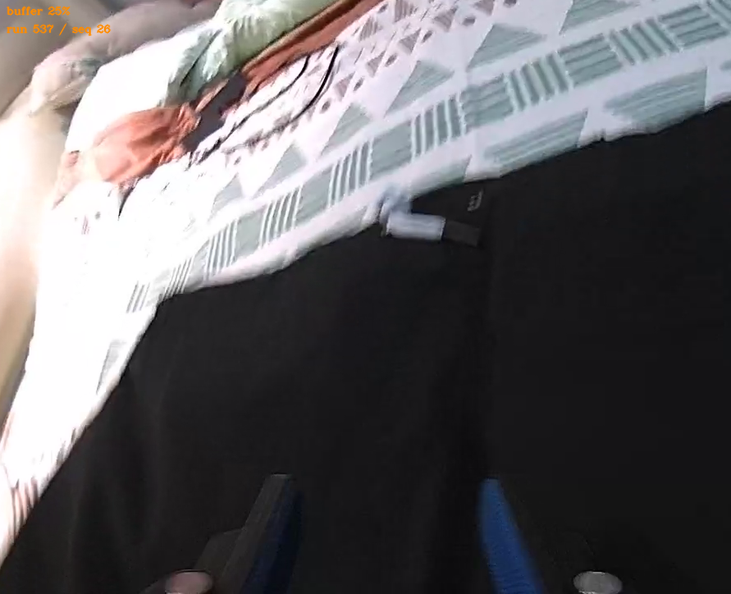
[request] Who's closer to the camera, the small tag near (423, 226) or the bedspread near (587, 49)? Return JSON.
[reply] {"value": "small tag"}
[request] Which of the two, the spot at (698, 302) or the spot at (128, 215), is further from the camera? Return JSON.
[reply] {"value": "spot at (128, 215)"}
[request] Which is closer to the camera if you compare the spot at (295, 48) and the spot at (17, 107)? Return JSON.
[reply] {"value": "spot at (295, 48)"}
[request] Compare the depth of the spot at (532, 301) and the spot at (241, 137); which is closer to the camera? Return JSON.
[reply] {"value": "spot at (532, 301)"}
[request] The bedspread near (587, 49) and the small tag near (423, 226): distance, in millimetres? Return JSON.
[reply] {"value_mm": 189}
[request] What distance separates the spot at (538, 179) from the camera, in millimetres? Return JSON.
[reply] {"value_mm": 222}
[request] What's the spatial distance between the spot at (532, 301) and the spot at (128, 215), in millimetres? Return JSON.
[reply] {"value_mm": 766}
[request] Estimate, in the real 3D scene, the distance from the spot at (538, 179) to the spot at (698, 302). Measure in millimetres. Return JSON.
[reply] {"value_mm": 99}
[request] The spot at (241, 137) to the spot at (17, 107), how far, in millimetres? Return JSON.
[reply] {"value_mm": 948}
